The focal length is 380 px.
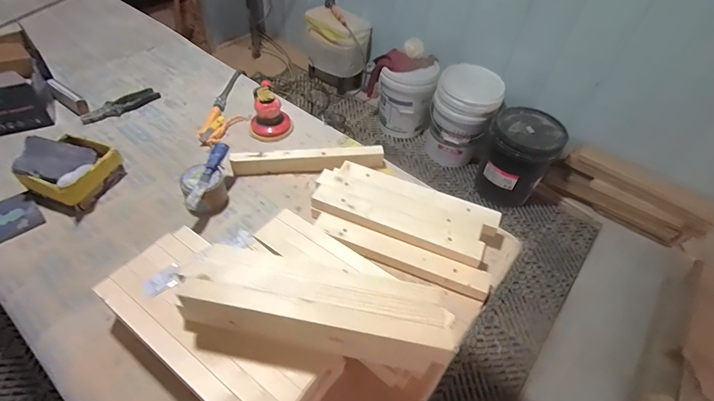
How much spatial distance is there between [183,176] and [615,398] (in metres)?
1.526

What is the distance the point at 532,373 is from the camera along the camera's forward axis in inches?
53.99

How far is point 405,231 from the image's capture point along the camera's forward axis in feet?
2.425

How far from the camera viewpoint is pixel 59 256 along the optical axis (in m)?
0.666

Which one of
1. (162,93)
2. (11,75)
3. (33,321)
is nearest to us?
(33,321)

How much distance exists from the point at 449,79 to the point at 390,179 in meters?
1.134

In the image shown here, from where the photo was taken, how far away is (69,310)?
634 millimetres

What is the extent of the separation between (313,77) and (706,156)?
1989mm

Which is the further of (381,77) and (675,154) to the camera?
(381,77)

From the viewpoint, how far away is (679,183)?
1583 millimetres

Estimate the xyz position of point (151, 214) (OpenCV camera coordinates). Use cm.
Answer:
(-41.3, 2.8, 76.9)

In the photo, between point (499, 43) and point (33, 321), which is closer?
point (33, 321)

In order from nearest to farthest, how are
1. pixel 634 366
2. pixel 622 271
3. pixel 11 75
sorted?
pixel 11 75 < pixel 634 366 < pixel 622 271

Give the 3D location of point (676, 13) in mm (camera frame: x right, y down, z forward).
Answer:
(1166, -683, 1398)

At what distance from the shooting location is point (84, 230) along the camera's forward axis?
70.5 centimetres

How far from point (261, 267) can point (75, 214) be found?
458 millimetres

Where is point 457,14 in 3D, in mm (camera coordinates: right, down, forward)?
(537, -989, 2038)

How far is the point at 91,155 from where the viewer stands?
2.548 feet

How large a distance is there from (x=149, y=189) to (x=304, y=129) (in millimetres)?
398

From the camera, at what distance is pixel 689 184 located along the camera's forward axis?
156.0cm

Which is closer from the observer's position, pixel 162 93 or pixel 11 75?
pixel 11 75

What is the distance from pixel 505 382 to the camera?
4.441ft

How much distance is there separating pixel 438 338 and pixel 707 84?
164.2cm
